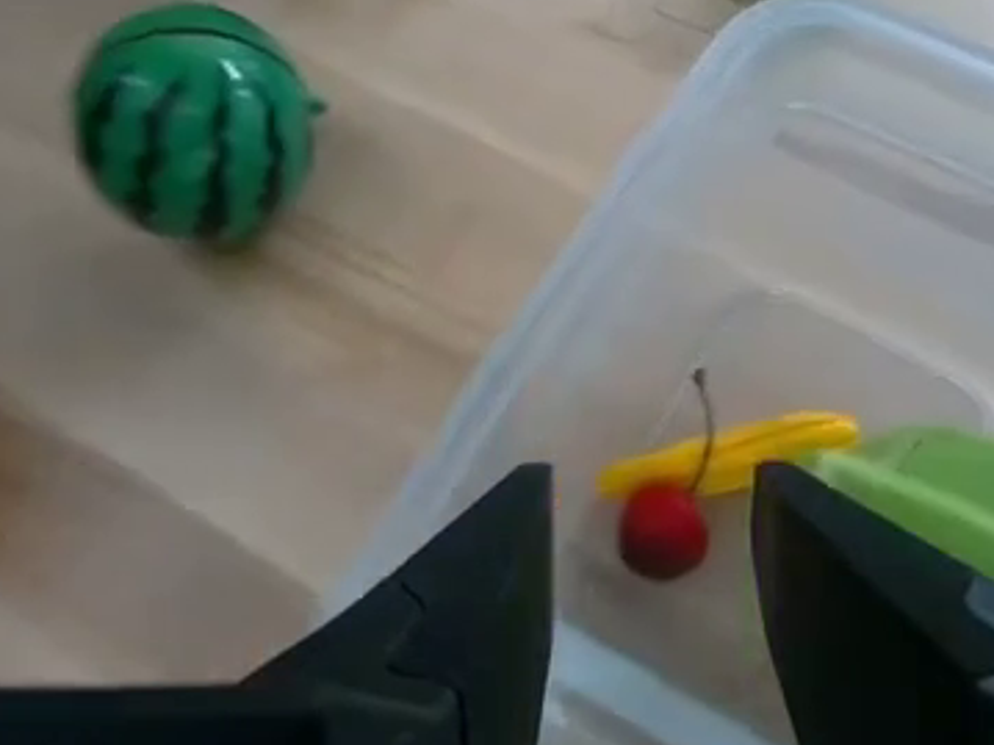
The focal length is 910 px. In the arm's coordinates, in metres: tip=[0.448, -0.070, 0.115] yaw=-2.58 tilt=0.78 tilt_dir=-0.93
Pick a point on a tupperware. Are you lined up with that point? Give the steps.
Tupperware: pixel (892, 372)
Going straight down, the gripper lands at: (656, 625)
Offset right in the picture ≈ 0.065 m
Offset up in the picture ≈ 0.066 m
Picture right, in the arm's axes = (cos(yaw), sin(yaw)) = (cos(-2.58), sin(-2.58)) = (-0.846, -0.533)
Picture up, in the arm's axes = (-sin(yaw), cos(yaw)) = (0.533, -0.846)
Move = offset right · picture right + offset up · picture up = 0.065 · (-0.846, -0.533) + 0.066 · (0.533, -0.846) = (-0.020, -0.090) m
Goal = tip + move = (0.448, -0.070) + (-0.020, -0.090) = (0.428, -0.160) m
Length of the move = √((-0.020)² + (-0.090)²) = 0.092 m
Lined up (within 0.02 m)? 0.092 ≥ 0.02, so no
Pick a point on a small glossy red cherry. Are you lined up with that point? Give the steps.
Small glossy red cherry: pixel (663, 527)
Going straight down, the gripper lands at: (656, 625)
Offset right in the picture ≈ 0.002 m
Offset up in the picture ≈ 0.022 m
Picture right, in the arm's axes = (cos(yaw), sin(yaw)) = (cos(-2.58), sin(-2.58)) = (-0.846, -0.533)
Picture up, in the arm's axes = (-sin(yaw), cos(yaw)) = (0.533, -0.846)
Move = offset right · picture right + offset up · picture up = 0.002 · (-0.846, -0.533) + 0.022 · (0.533, -0.846) = (0.010, -0.020) m
Goal = tip + move = (0.448, -0.070) + (0.010, -0.020) = (0.458, -0.090) m
Length of the move = √(0.010² + (-0.020)²) = 0.022 m
Lined up (within 0.02 m)? 0.022 ≥ 0.02, so no
